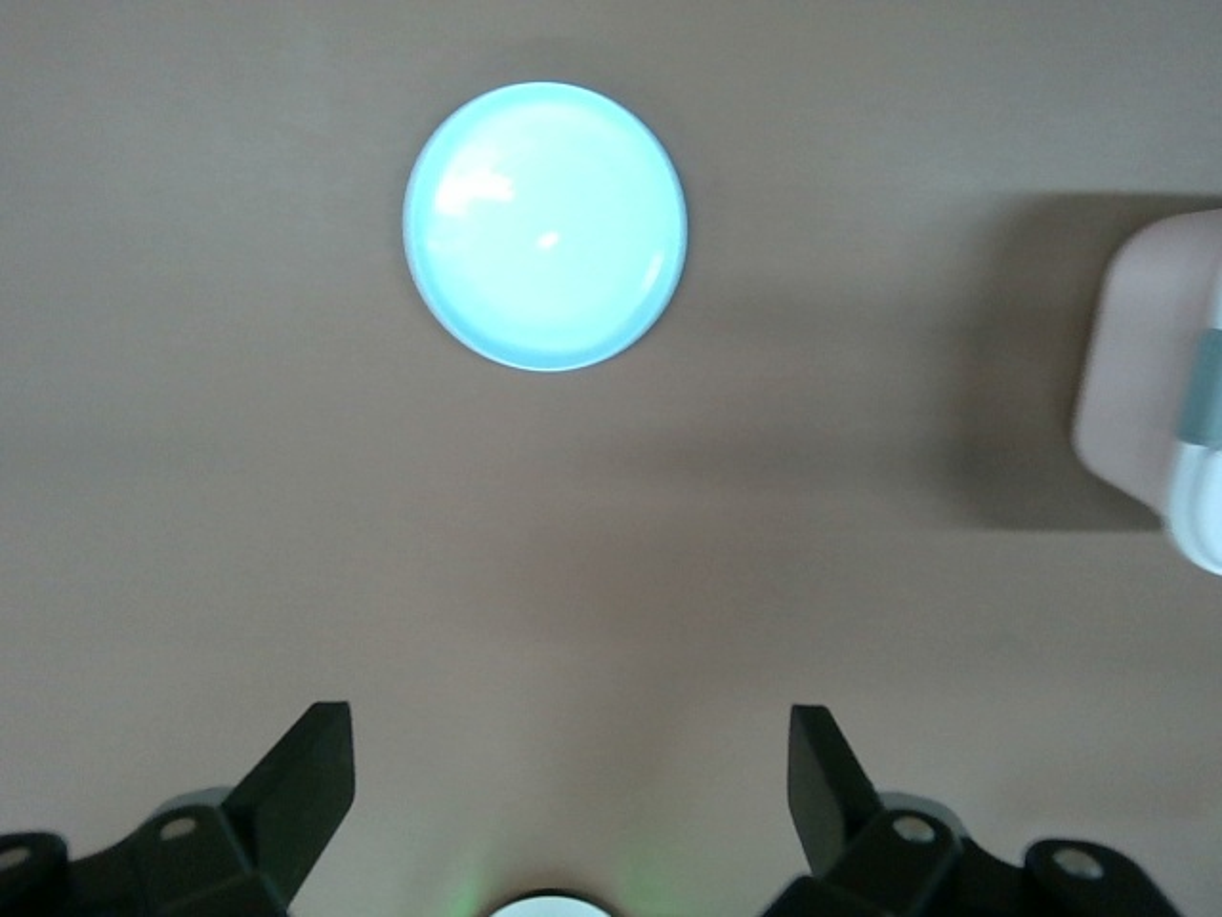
### Do you know how wide the light blue plate is? Reply in plain English.
roughly 189 mm

